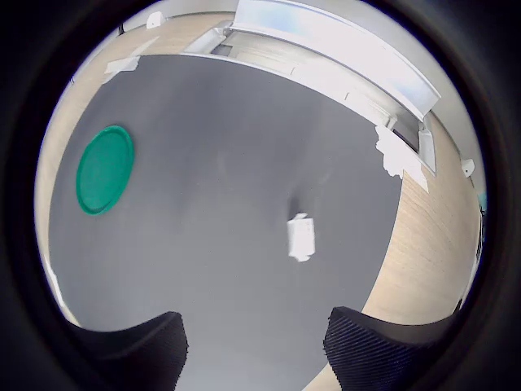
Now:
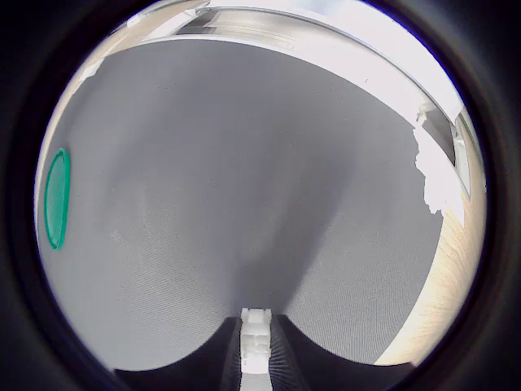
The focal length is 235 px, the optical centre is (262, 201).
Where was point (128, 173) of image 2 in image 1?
[209, 146]
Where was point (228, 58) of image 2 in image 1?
[265, 83]
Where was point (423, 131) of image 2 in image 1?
[384, 128]
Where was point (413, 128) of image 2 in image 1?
[376, 126]
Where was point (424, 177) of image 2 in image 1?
[382, 154]
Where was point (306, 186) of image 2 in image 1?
[314, 156]
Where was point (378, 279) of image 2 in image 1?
[358, 209]
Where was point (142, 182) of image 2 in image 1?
[221, 151]
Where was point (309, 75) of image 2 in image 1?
[312, 98]
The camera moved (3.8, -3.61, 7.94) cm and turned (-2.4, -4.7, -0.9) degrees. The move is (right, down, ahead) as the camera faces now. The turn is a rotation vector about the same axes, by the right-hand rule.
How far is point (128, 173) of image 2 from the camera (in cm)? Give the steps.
Match in image 1: (209, 146)
Lens distortion: too large to triangulate
Depth ≈ 9.0 cm
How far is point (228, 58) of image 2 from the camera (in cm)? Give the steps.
Match in image 1: (265, 83)
Lens distortion: too large to triangulate
Depth ≈ 9.9 cm
